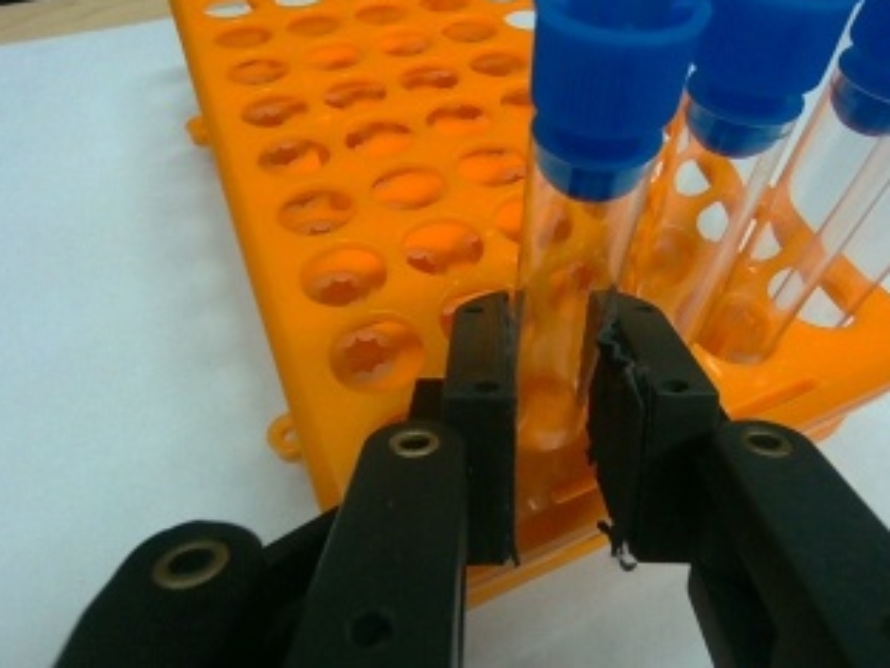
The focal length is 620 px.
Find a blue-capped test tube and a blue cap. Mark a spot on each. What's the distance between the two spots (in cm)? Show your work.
Blue-capped test tube: at (592, 46), depth: about 4.7 cm
Blue cap: at (609, 132), depth: about 5.2 cm
Offset across the image: about 0.5 cm
Depth offset = 5.2 - 4.7 = 0.5 cm
Straight-line distance = sqrt(offset across the image^2 + depth offset^2) = sqrt(0.5^2 + 0.5^2) = 0.7 cm
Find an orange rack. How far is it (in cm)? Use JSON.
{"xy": [362, 78], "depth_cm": 18.3}
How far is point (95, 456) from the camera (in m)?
0.157
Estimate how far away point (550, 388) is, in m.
0.085
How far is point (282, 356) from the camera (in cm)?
12.1
